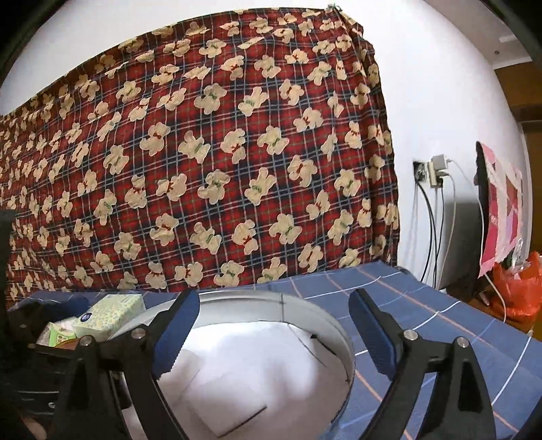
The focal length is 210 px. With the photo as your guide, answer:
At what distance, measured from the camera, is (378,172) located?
1.594 ft

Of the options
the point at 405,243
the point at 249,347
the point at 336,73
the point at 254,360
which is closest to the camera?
the point at 254,360

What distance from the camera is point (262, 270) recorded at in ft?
1.65

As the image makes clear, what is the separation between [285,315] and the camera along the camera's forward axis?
292 millimetres

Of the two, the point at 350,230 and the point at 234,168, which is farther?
the point at 350,230

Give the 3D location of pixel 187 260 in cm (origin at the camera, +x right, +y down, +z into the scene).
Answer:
(-20.4, 6.5, 46.1)

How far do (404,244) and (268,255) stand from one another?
446mm

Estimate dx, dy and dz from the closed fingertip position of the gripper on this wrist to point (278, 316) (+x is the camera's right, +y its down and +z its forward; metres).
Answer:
(0.007, 0.090, 0.167)

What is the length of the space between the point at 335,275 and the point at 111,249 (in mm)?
567

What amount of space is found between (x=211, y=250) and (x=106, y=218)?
28.2 cm

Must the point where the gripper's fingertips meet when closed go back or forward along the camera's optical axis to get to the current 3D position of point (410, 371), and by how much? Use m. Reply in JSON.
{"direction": "back", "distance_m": 0.083}

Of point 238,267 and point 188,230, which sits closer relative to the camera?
point 188,230

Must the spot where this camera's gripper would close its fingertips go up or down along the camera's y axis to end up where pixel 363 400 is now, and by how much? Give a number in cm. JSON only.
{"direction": "down", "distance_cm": 13.6}

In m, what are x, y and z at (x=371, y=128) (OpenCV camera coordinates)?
(0.265, -0.286, 0.468)

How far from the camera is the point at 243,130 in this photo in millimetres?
432

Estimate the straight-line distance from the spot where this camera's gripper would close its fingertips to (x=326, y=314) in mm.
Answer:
130

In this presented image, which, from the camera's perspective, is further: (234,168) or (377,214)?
(377,214)

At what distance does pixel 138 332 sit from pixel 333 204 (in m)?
0.50

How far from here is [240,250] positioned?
0.48 m

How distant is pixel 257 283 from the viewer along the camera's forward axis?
505mm

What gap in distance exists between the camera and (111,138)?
34.9 cm

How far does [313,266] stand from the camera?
0.52 meters

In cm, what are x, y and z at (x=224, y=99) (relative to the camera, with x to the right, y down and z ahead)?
(-11.4, -31.5, 40.5)

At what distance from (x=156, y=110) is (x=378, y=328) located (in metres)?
0.54

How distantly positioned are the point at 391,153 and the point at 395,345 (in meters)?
0.57

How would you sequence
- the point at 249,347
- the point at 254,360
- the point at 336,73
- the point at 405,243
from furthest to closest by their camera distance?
the point at 405,243 > the point at 336,73 > the point at 249,347 > the point at 254,360

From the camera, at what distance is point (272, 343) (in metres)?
0.26
